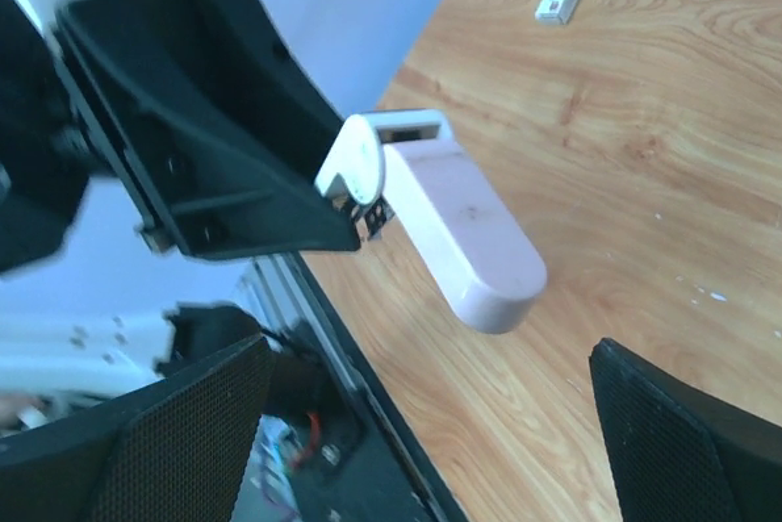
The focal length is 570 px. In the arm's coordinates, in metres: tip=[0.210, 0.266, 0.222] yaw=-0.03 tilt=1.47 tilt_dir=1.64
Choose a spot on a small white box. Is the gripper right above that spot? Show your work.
Small white box: pixel (563, 0)
Going straight down, the gripper lands at: (735, 479)
Gap right in the picture ≈ -0.032 m
Gap up in the picture ≈ 0.401 m
Picture right, in the arm's axes = (cos(yaw), sin(yaw)) = (cos(-0.03), sin(-0.03)) = (1.000, -0.030)
Picture up, in the arm's axes = (-sin(yaw), cos(yaw)) = (0.030, 1.000)
Move = gap right × picture right + gap up × picture up = -0.032 × (1.000, -0.030) + 0.401 × (0.030, 1.000) = (-0.020, 0.402) m
New position = tip + move = (0.210, 0.266) + (-0.020, 0.402) = (0.190, 0.668) m
Length of the move = √((-0.020)² + 0.402²) = 0.402 m
Lined up (within 0.02 m)? 0.402 ≥ 0.02, so no
